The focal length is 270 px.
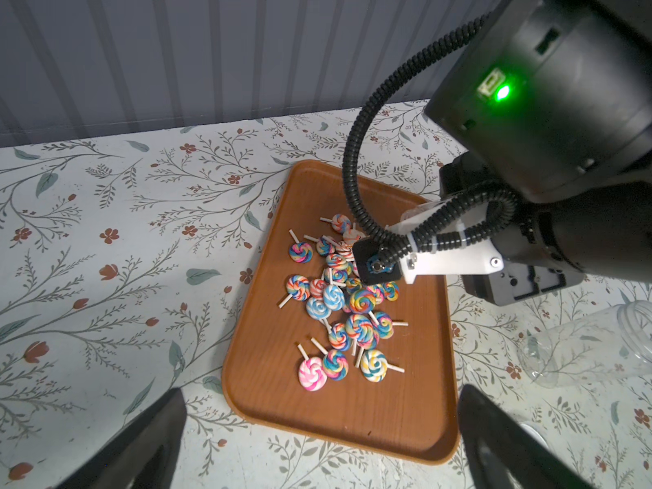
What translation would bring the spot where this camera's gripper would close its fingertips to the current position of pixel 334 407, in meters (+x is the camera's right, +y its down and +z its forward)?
(0.010, 0.085, 0.150)

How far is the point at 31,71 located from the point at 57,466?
0.334 metres

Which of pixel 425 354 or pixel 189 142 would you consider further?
pixel 189 142

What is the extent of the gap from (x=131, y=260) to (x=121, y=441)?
242 mm

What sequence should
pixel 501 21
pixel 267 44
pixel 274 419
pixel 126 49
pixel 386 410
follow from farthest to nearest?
pixel 267 44 → pixel 126 49 → pixel 386 410 → pixel 274 419 → pixel 501 21

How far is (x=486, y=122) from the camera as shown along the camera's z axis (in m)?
0.092

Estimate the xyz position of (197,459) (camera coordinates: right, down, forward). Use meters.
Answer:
(-0.097, 0.152, 0.204)

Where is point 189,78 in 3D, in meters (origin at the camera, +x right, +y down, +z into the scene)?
(-0.174, -0.198, 0.344)

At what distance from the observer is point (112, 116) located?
331 mm

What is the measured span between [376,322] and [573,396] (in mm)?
250

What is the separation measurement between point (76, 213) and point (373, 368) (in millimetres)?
332

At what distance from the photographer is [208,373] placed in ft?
0.769

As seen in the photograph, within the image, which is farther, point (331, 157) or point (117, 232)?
point (331, 157)

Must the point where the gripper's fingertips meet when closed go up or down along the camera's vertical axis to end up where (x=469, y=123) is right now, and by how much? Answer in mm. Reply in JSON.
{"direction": "up", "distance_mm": 89}

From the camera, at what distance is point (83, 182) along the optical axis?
0.292 meters

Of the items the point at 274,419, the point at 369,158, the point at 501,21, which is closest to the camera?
the point at 501,21

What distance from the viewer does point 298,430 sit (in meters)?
0.221

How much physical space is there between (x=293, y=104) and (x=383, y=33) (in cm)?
17.8

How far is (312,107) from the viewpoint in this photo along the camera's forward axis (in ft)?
1.565

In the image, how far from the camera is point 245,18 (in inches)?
12.82

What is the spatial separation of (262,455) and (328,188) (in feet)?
0.948

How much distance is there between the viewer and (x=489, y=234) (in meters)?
0.147

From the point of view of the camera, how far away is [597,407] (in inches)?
12.71

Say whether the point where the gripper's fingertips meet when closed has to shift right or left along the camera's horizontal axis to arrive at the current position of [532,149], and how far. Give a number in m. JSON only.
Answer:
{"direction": "right", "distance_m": 0.070}

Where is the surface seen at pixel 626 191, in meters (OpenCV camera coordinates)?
(0.099, -0.016, 0.093)

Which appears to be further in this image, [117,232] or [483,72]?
[117,232]

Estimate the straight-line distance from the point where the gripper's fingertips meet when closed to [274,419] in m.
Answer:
0.163
